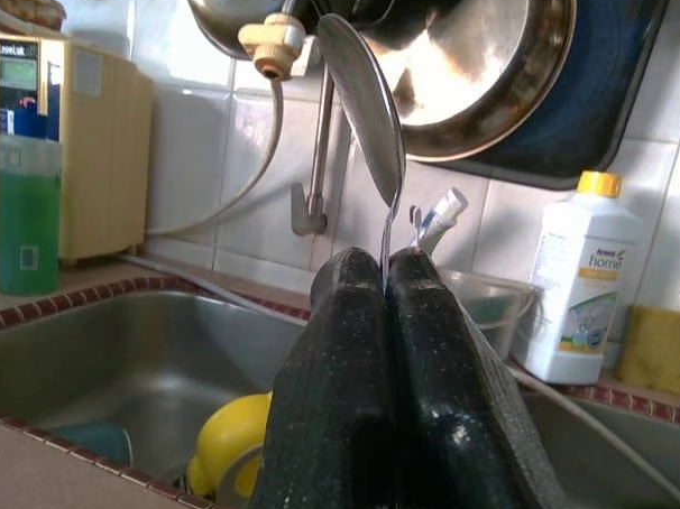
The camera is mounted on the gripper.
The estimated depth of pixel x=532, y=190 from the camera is 22 in.
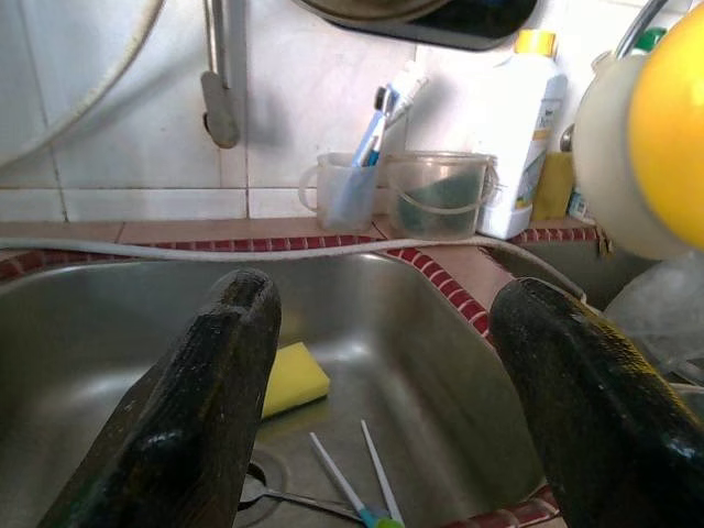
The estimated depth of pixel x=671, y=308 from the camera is 22 in.
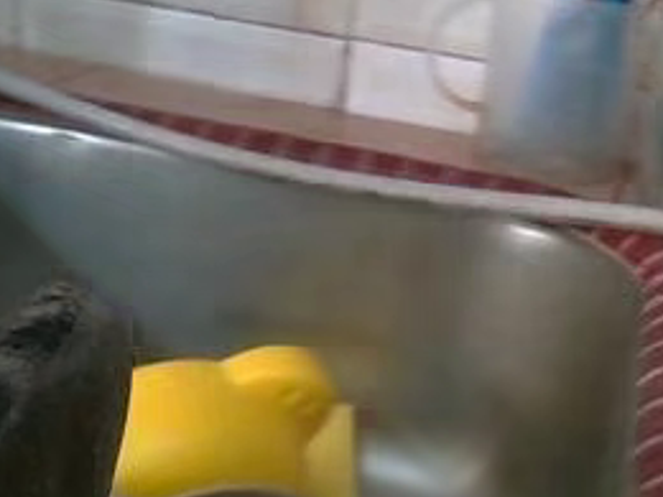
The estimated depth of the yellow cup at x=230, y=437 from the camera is 14 in.
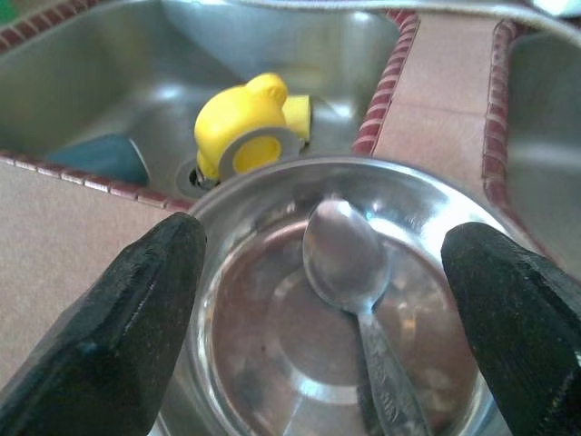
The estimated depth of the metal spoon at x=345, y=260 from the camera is 7 in.
